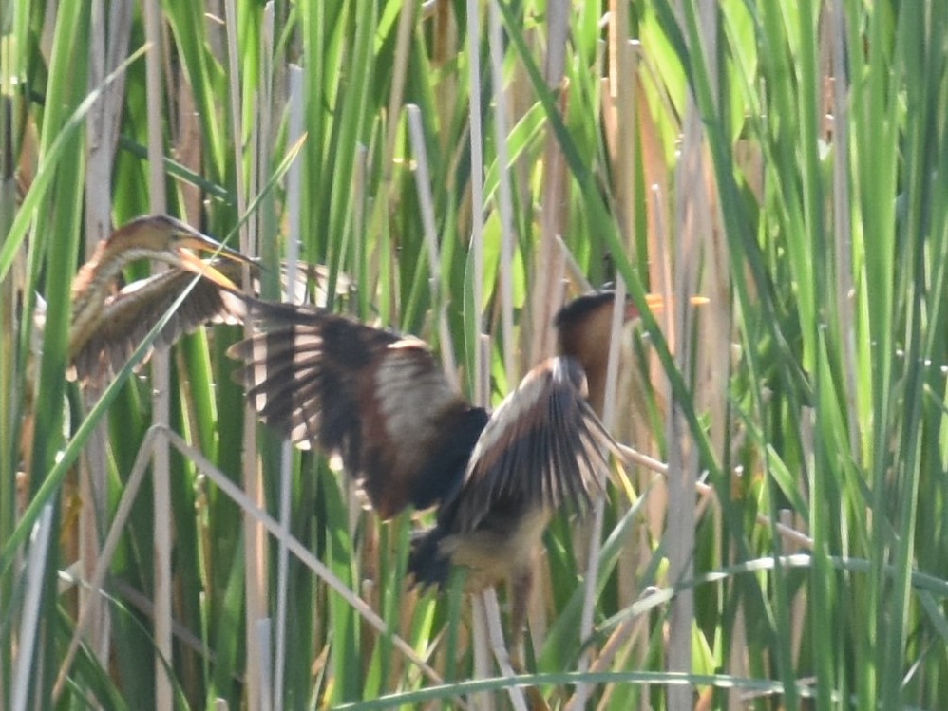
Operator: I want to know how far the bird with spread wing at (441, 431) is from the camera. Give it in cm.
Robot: About 148.9 centimeters from the camera.
